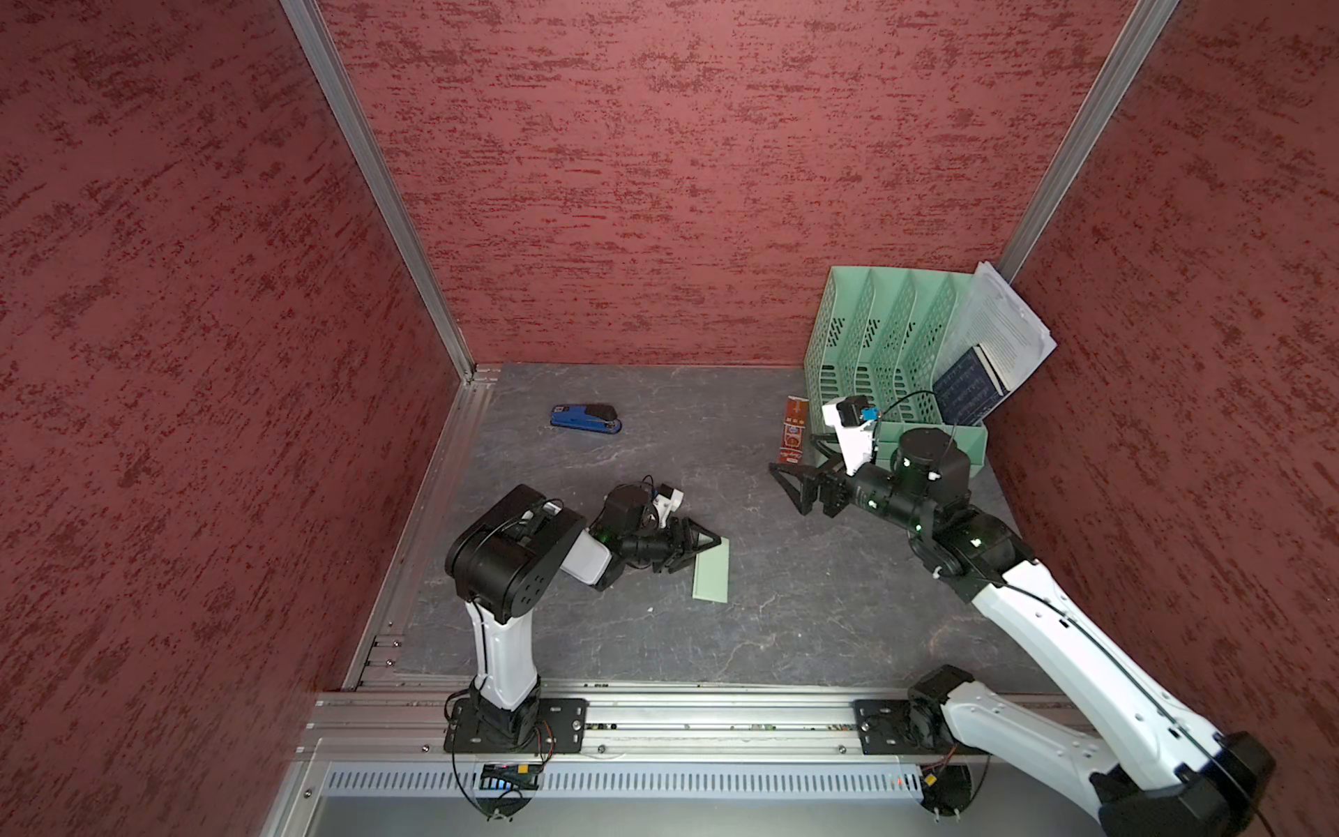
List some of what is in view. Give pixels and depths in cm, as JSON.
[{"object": "dark blue booklet", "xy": [966, 390], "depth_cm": 101.7}, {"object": "white printed paper sheets", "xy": [995, 316], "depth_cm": 97.0}, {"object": "blue black stapler", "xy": [584, 416], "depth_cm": 108.3}]
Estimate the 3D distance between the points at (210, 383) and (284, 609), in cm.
32.8
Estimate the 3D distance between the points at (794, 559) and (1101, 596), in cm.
48.6
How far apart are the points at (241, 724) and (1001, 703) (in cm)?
93.4
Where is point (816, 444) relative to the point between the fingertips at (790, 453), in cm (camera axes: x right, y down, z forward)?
4.3, -1.1, 2.1
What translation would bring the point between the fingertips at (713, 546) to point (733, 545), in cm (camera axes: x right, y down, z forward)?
3.9, 0.7, 3.1
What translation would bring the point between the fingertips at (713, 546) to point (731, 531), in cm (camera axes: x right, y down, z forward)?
3.9, -1.6, 5.1
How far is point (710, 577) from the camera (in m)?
0.886
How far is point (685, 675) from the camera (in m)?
0.804
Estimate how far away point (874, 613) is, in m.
0.869
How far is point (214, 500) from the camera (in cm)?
60.1
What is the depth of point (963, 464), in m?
0.515
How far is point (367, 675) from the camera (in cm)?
82.3
